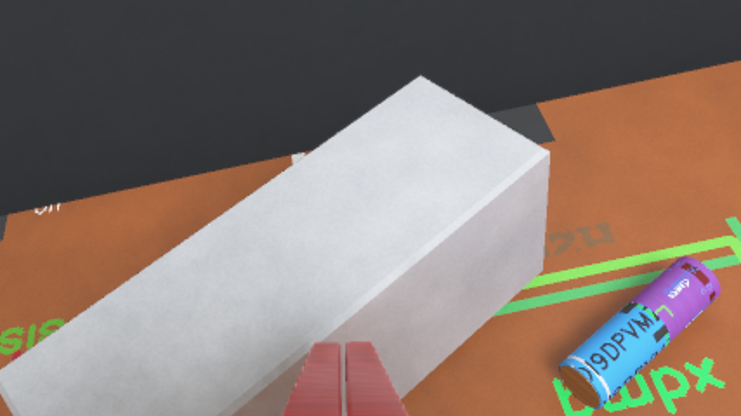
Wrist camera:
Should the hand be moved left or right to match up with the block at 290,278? left
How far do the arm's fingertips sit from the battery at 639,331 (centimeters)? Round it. 10 cm
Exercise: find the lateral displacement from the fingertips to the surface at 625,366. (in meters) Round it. 0.07 m right
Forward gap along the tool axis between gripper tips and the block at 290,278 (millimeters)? 46 mm
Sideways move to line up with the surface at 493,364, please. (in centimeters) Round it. 4 cm right
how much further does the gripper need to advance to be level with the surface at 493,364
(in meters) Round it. 0.08 m
